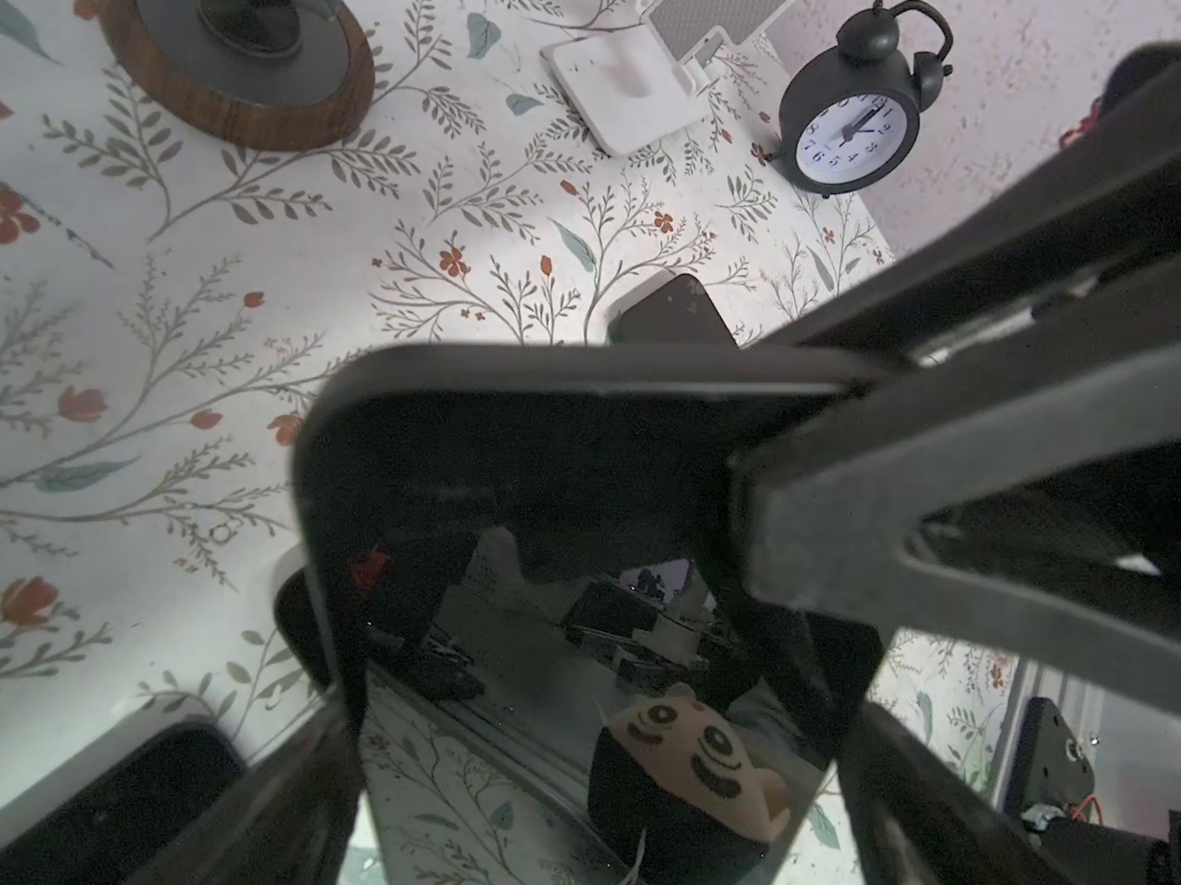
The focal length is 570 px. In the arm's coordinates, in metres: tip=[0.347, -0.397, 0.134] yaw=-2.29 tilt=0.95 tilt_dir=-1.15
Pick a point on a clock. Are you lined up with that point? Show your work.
Clock: at (854, 102)
Going straight down, the gripper lands at: (410, 692)
Error right in the picture ≈ 0.228 m
Error up in the picture ≈ 0.322 m
Picture right, in the arm's axes = (cos(yaw), sin(yaw)) = (cos(-2.29), sin(-2.29)) = (-0.659, -0.752)
Picture up, in the arm's axes = (-sin(yaw), cos(yaw)) = (0.752, -0.659)
Move = error right · picture right + error up · picture up = 0.228 · (-0.659, -0.752) + 0.322 · (0.752, -0.659) = (0.092, -0.384) m
Target = tip + move = (0.347, -0.397) + (0.092, -0.384) = (0.439, -0.781) m
Length of the move = √(0.092² + (-0.384)²) = 0.395 m
Lined up (within 0.02 m)? 0.395 ≥ 0.02, so no
